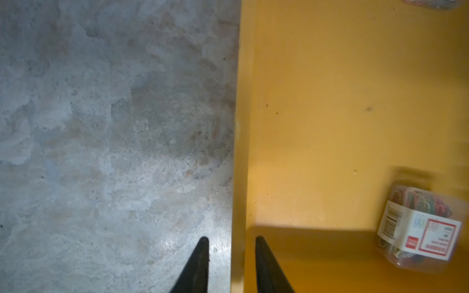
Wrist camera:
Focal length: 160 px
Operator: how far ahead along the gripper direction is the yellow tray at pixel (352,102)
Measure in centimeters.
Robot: That'd be 9.7 centimeters.
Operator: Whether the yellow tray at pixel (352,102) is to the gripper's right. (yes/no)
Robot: yes
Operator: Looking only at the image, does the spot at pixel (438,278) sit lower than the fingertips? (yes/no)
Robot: Yes.
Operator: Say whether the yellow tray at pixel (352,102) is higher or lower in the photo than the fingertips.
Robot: The yellow tray at pixel (352,102) is higher in the photo.
